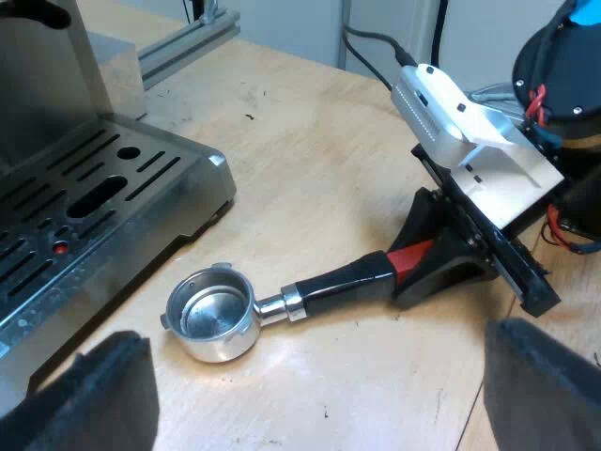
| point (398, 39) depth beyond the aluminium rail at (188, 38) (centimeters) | 64.2 |
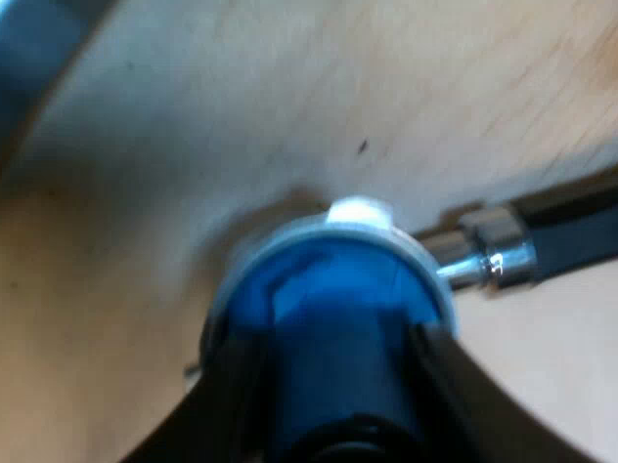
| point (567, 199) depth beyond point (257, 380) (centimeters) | 6.7 |
